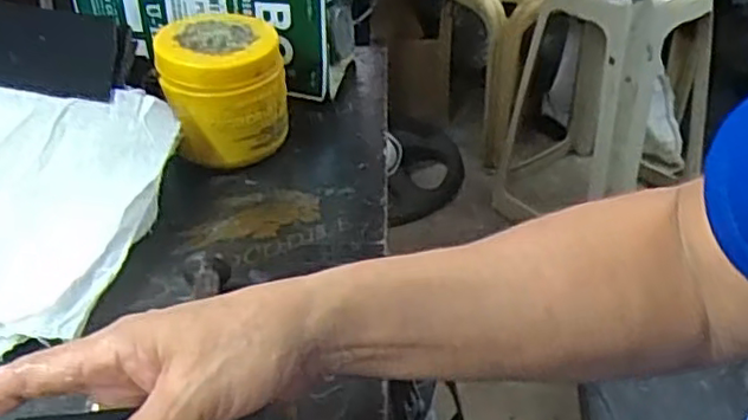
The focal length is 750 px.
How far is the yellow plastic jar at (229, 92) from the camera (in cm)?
59.6
